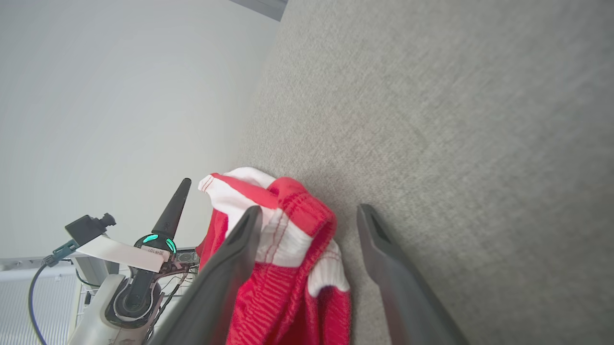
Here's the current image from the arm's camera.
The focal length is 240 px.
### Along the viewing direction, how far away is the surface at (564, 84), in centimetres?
6.1

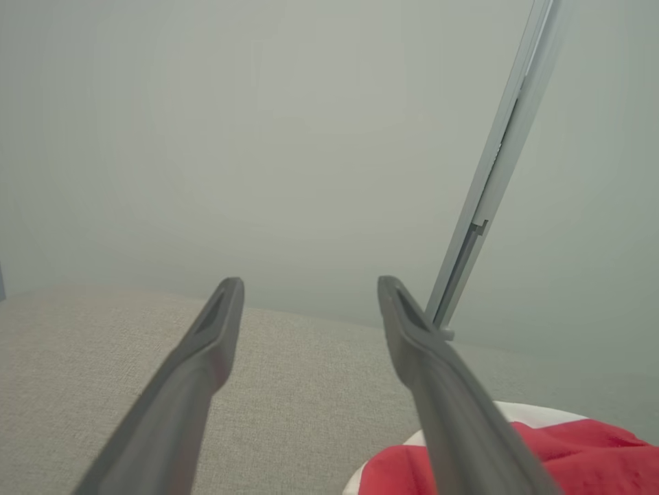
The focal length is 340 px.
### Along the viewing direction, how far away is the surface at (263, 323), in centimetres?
41.2

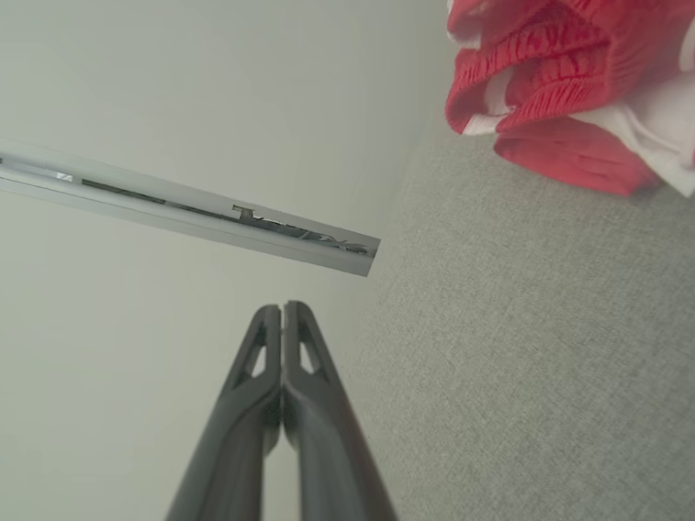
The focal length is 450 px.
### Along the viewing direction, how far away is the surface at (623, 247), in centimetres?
23.5

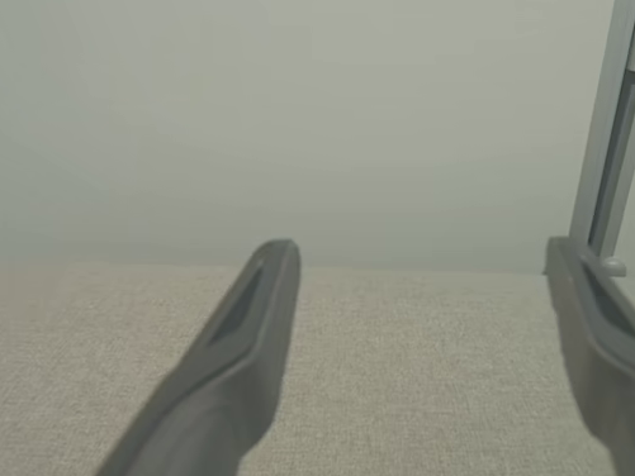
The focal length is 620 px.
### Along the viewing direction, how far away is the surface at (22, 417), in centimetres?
32.5

